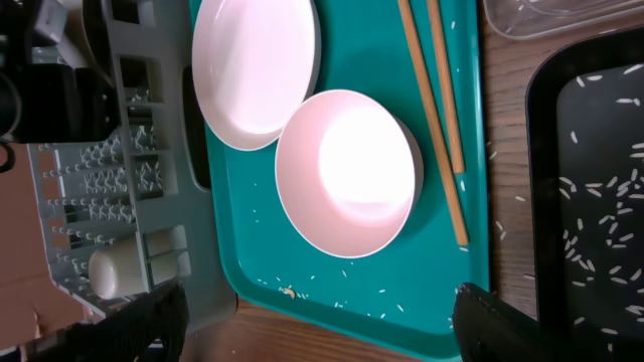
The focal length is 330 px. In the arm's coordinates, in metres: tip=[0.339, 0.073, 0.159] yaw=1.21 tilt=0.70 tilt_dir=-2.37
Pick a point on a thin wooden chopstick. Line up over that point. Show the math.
Thin wooden chopstick: pixel (459, 227)
Spot straight below the gripper: (466, 202)
Offset right in the picture ≈ -0.003 m
Offset up in the picture ≈ -0.017 m
Picture right, in the arm's axes = (cos(yaw), sin(yaw)) = (cos(1.21), sin(1.21)) = (0.353, 0.936)
Picture up, in the arm's axes = (-sin(yaw), cos(yaw)) = (-0.936, 0.353)
Move = offset right × picture right + offset up × picture up = -0.003 × (0.353, 0.936) + (-0.017) × (-0.936, 0.353) = (0.015, -0.009) m
New position = tip + move = (0.339, 0.073) + (0.015, -0.009) = (0.354, 0.064) m
Distance to move = √(0.015² + (-0.009)²) = 0.017 m
Lined up to begin with (within 0.02 m)? 0.017 < 0.02, so yes
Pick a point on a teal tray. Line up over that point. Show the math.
Teal tray: pixel (421, 266)
Spot straight below the gripper: (466, 202)
Offset right in the picture ≈ -0.030 m
Offset up in the picture ≈ -0.055 m
Picture right, in the arm's axes = (cos(yaw), sin(yaw)) = (cos(1.21), sin(1.21)) = (0.353, 0.936)
Picture up, in the arm's axes = (-sin(yaw), cos(yaw)) = (-0.936, 0.353)
Move = offset right × picture right + offset up × picture up = -0.030 × (0.353, 0.936) + (-0.055) × (-0.936, 0.353) = (0.041, -0.047) m
New position = tip + move = (0.339, 0.073) + (0.041, -0.047) = (0.380, 0.026) m
Distance to move = √(0.041² + (-0.047)²) = 0.062 m
Lined up to begin with (within 0.02 m)? 0.062 ≥ 0.02, so no
